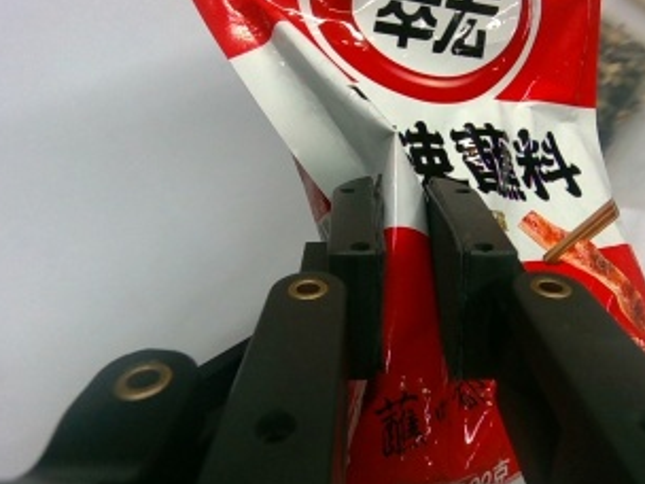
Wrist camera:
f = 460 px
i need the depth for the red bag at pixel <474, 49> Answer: ~142 millimeters.
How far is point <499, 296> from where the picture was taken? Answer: ~78 millimeters.
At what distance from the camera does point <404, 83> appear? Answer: ~136 millimeters.
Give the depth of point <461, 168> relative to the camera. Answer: ~132 millimeters.
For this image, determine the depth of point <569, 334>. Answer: ~62 millimeters.
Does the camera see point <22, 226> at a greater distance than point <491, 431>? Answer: Yes.
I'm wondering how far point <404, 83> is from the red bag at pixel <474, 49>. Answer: ~29 millimeters.
